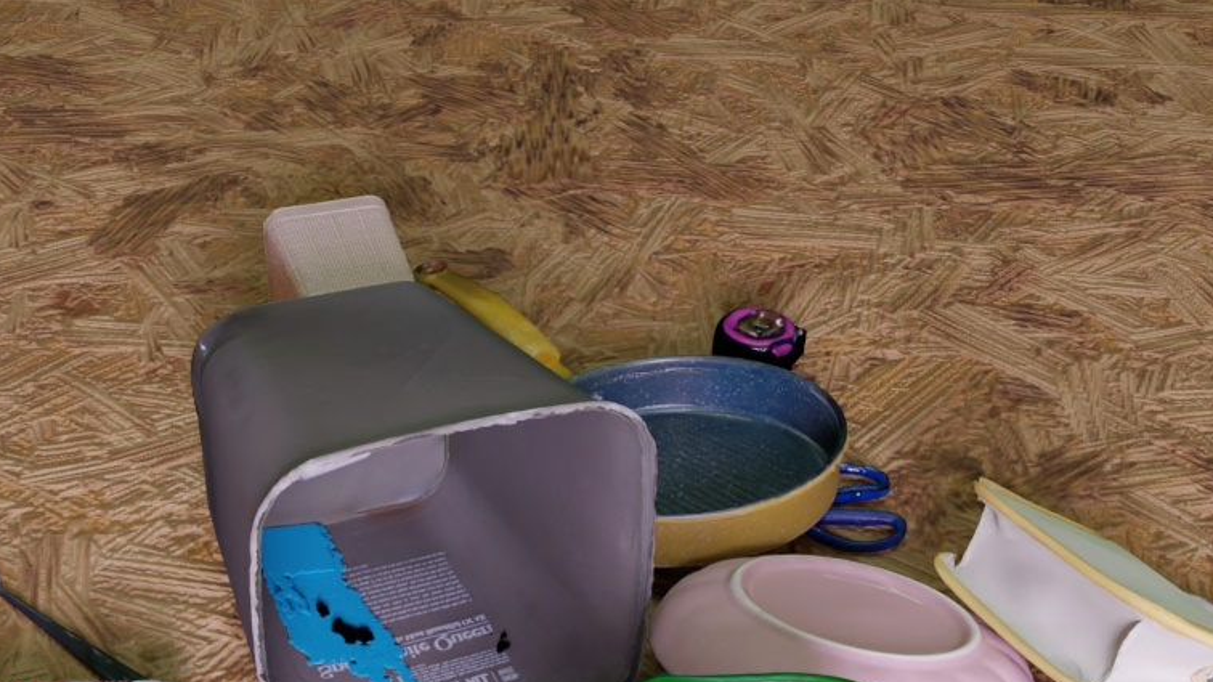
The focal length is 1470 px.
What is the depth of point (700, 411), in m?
0.891
